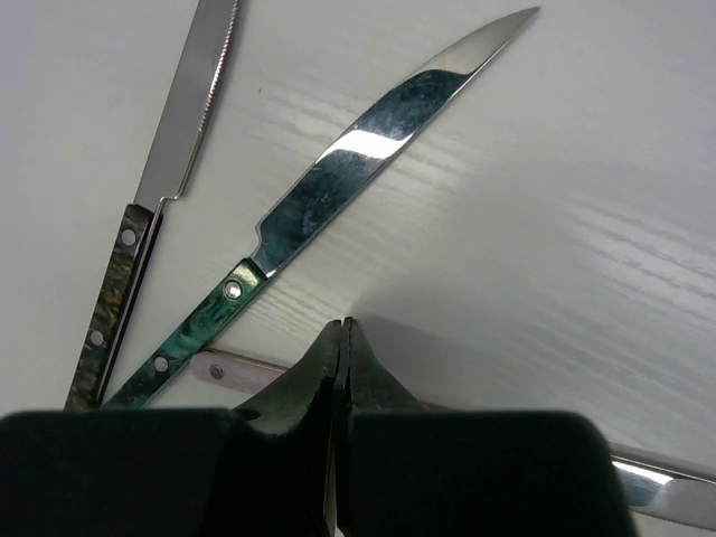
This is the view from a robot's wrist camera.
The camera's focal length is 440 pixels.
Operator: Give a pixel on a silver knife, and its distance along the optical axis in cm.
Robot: x=241, y=370, 16 cm
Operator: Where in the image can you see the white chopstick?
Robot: I can't spot any white chopstick.
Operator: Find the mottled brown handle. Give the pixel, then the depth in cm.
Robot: x=112, y=291, 17 cm
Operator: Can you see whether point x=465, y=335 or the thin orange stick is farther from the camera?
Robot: No thin orange stick in view, so I can't say.
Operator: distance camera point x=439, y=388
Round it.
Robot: 15 cm
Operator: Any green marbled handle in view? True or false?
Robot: true
